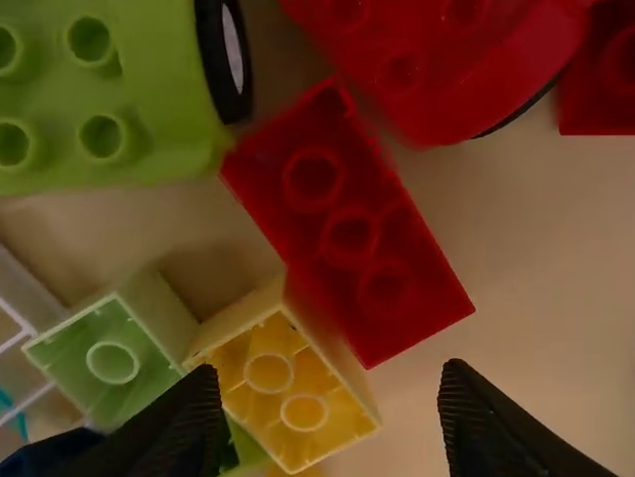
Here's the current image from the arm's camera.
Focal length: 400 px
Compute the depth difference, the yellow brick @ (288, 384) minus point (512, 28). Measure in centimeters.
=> About 3.5 centimeters further away.
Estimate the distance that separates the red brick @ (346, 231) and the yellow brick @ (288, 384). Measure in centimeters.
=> That's roughly 4.6 centimeters.
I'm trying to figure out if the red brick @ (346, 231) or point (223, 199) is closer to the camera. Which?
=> The red brick @ (346, 231) is in front.
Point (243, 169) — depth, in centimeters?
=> The depth is 9.0 centimeters.
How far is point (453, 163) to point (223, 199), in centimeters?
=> About 6.6 centimeters apart.
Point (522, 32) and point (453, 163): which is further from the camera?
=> The more distant is point (453, 163).
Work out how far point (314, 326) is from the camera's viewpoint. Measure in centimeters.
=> Estimated at 11.0 centimeters.
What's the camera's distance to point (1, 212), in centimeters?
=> It's 11.9 centimeters away.
